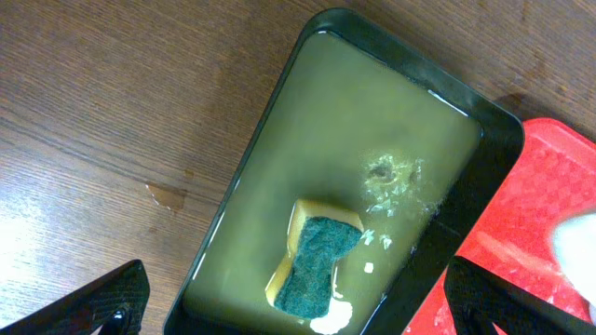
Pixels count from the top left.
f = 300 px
Looking through the camera, point (345, 114) is about 9.3 inches away.
The distance between the lens and point (210, 119) is 8.9 inches.
Straight-line distance, point (210, 119) to point (234, 72): 1.5 inches.
